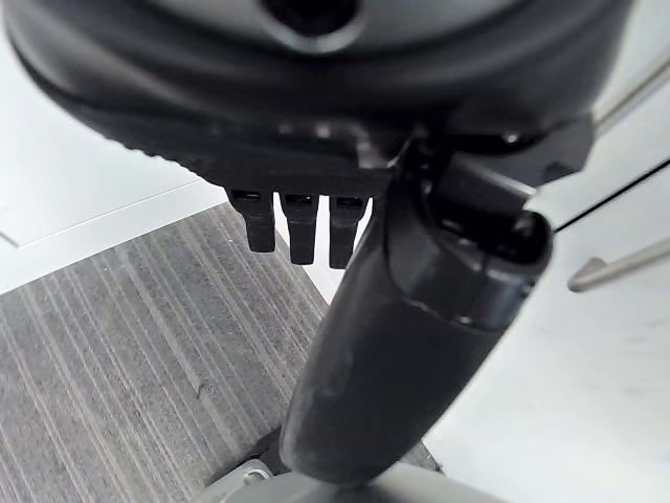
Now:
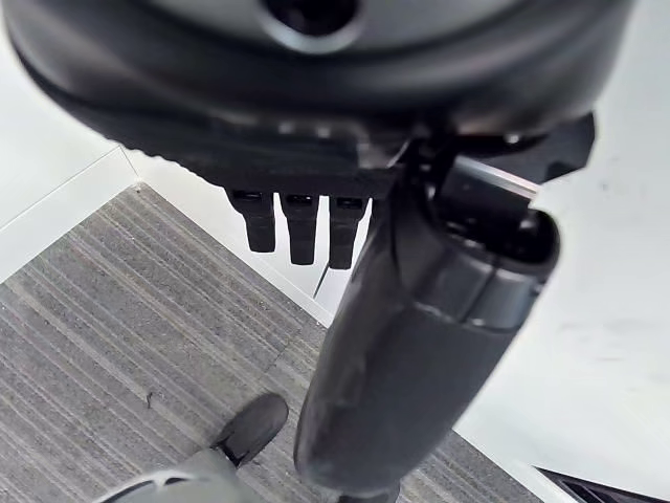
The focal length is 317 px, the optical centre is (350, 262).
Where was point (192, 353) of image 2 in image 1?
[248, 358]
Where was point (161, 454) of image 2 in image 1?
[194, 446]
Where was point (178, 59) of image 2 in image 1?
on the gripper
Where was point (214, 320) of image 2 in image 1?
[276, 332]
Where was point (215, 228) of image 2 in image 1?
hidden
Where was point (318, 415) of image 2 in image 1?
on the gripper
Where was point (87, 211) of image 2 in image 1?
[198, 205]
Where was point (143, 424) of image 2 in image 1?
[188, 413]
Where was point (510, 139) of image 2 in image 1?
on the gripper
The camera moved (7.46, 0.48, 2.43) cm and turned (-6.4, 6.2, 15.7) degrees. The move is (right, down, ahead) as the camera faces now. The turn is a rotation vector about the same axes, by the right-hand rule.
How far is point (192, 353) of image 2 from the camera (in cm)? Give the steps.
In image 1: (248, 358)
Lens distortion: small
With the camera's turn undone = (248, 358) rotated by (6.4, -6.2, -15.7) degrees = (239, 352)
Shift in x = 239 − 192 = 47 px
Pixels from centre = 239 − 350 = -111 px
Depth = (focal length × move right − pixels from centre × move ahead) / shift = (317 × 7.46 − (-111) × 2.43) / 47 = (2364.82 − (-269.73)) / 47 = 2634.55 / 47 = 56.1 cm
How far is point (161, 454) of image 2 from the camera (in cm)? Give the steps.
In image 1: (194, 446)
Lens distortion: small
With the camera's turn undone = (194, 446) rotated by (6.4, -6.2, -15.7) degrees = (213, 448)
Shift in x = 213 − 161 = 52 px
Pixels from centre = 213 − 350 = -137 px
Depth = (focal length × move right − pixels from centre × move ahead) / shift = (317 × 7.46 − (-137) × 2.43) / 52 = (2364.82 − (-332.91)) / 52 = 2697.73 / 52 = 51.9 cm
